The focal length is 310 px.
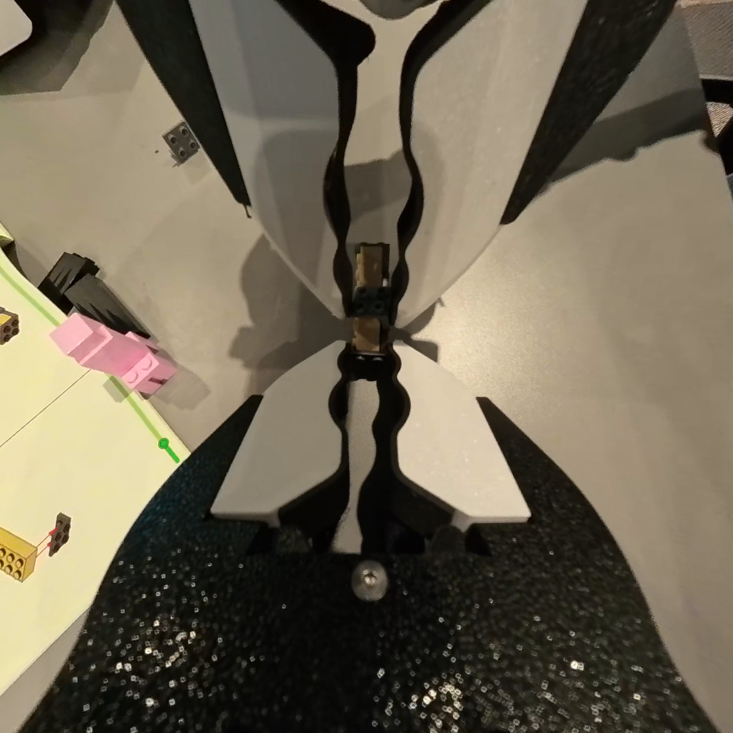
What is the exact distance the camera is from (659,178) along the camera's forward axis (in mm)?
164

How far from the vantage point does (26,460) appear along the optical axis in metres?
0.14

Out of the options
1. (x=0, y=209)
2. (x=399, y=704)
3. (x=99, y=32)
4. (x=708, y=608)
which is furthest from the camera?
(x=99, y=32)

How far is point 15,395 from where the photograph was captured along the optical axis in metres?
0.15

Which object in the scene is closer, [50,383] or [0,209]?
[50,383]

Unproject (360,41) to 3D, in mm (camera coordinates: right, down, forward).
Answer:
(-1, -87, 82)

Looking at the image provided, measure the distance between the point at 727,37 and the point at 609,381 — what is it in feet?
1.14

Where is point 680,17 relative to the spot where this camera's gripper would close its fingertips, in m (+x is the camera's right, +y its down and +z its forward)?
(0.199, -0.212, 0.051)

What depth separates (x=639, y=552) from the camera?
11.9 cm

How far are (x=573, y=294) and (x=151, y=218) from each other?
0.23 meters

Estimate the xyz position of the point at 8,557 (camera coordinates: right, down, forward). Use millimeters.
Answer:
(-152, 82, 131)

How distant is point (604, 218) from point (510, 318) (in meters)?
0.08

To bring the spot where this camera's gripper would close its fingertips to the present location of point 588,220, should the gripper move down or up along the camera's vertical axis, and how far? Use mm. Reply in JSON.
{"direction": "up", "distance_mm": 67}

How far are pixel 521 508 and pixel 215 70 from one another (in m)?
0.11

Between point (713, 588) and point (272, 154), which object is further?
point (713, 588)

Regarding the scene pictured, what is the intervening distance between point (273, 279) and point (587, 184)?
177 millimetres

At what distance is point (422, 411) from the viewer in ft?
0.29

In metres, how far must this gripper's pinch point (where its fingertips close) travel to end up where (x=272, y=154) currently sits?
0.09

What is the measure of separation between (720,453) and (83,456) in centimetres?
27.6

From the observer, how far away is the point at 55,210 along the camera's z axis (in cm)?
18.4

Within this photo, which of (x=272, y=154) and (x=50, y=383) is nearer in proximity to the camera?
(x=272, y=154)

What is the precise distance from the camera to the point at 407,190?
17.3 centimetres

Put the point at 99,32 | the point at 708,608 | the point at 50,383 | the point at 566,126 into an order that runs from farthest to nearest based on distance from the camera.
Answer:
1. the point at 99,32
2. the point at 50,383
3. the point at 708,608
4. the point at 566,126

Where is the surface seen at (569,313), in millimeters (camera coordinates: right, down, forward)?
(97, -25, 147)

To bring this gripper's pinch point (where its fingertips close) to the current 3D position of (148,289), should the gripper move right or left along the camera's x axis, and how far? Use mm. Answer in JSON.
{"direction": "left", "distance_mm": 118}

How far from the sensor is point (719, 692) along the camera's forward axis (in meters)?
0.10

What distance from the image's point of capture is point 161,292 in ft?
0.54
